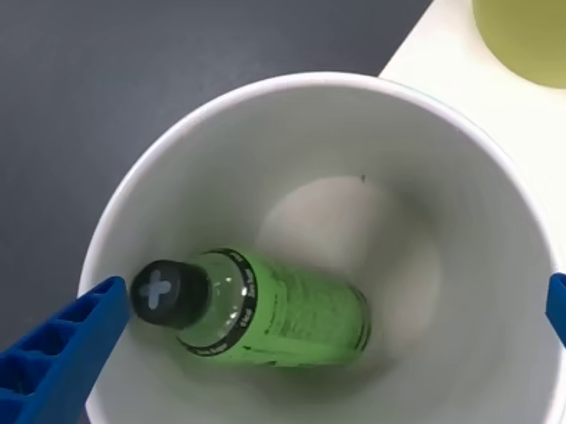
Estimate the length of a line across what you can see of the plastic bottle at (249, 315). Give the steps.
True size ≈ 5.3 cm
Edges: (247, 364), (253, 255)
Size in the image = √((253 − 247)² + (364 − 255)²) = 109 px
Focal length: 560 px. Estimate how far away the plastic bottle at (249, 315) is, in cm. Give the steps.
Depth = focal length × true size ÷ size in the image = 560 × 5.3 ÷ 109 = 27.2 cm
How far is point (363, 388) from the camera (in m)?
0.39
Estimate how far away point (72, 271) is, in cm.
116.6
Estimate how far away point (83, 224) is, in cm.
118.6
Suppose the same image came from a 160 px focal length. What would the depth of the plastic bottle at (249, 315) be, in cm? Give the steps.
Depth = focal length × true size ÷ size in the image = 160 × 5.3 ÷ 109 = 7.8 cm
